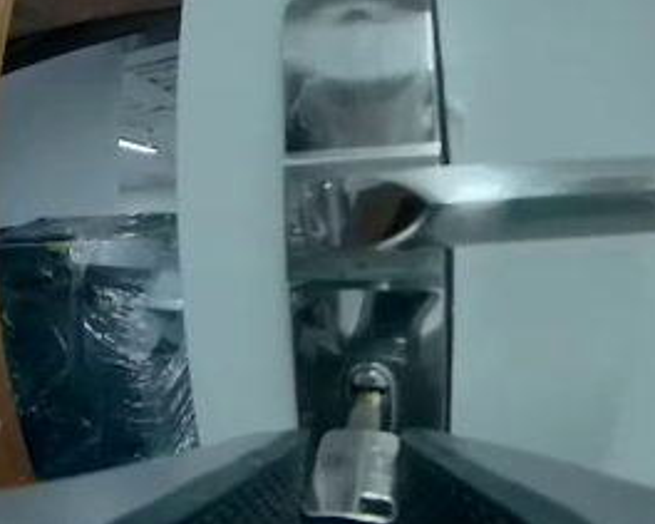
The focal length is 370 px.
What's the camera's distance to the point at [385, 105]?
12.6 centimeters
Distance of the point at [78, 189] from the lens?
197.5 centimeters
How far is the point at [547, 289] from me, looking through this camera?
12.2 centimeters
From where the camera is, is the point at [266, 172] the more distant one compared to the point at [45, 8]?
no
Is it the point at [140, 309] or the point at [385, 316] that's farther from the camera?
the point at [140, 309]
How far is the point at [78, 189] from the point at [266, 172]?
236.2 centimeters
